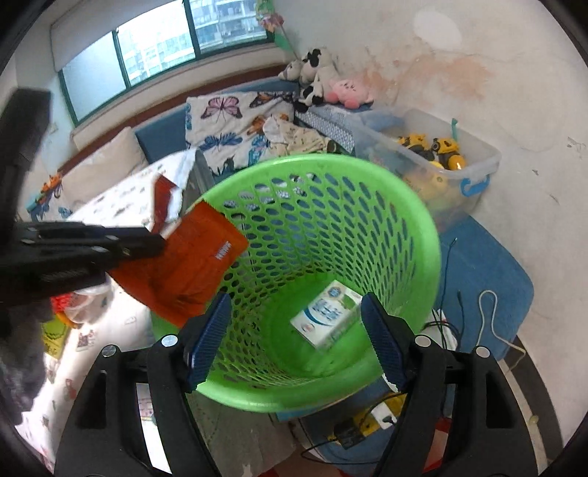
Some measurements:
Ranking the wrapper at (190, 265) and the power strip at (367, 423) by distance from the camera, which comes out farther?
Looks like the power strip.
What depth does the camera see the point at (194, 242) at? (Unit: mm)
It's about 170 millimetres away.
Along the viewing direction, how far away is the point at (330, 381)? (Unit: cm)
The point at (330, 381) sits about 11 centimetres away.
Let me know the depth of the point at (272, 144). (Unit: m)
It's 0.98 metres away.
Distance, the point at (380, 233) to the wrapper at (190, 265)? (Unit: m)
That's roughly 0.20 metres.
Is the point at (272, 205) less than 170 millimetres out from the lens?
Nope.
